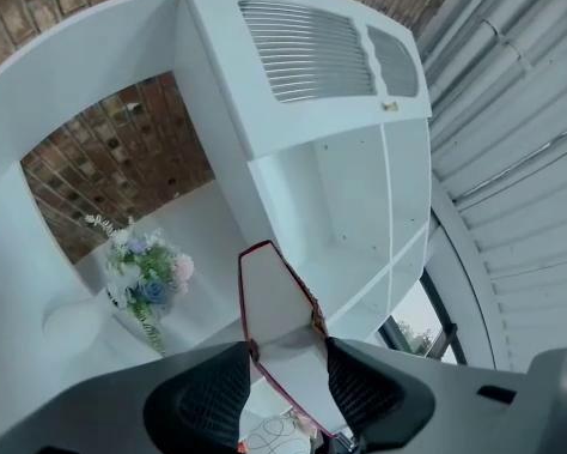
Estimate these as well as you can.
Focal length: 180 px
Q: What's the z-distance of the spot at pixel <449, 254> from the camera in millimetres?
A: 1232 mm.
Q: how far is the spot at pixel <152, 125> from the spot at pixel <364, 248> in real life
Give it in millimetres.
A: 840 mm.
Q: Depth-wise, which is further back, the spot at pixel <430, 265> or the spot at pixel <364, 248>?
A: The spot at pixel <430, 265>.
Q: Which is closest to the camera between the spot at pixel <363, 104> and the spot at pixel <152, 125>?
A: The spot at pixel <363, 104>.
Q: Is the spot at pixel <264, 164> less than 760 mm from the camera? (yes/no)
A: Yes.
